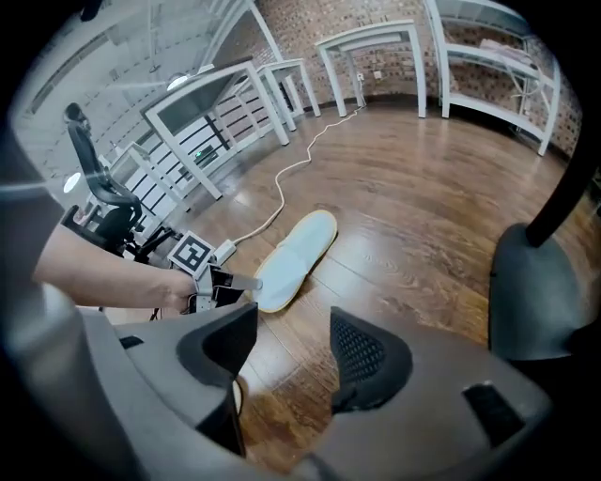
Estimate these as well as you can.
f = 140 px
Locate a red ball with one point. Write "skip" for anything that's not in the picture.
skip
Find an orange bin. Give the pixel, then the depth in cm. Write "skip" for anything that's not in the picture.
skip
